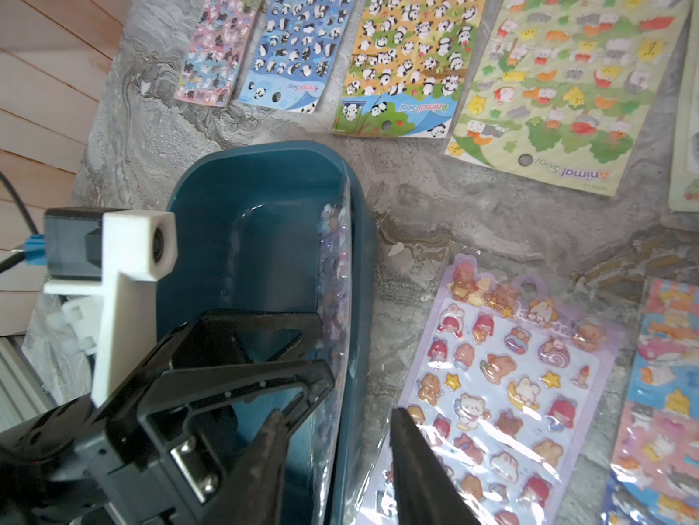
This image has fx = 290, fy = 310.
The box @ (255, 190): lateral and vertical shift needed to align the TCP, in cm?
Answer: 7.5 left; 2.5 up
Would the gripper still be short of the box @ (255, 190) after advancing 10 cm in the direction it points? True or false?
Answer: true
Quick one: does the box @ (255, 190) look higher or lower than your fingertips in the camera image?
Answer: higher
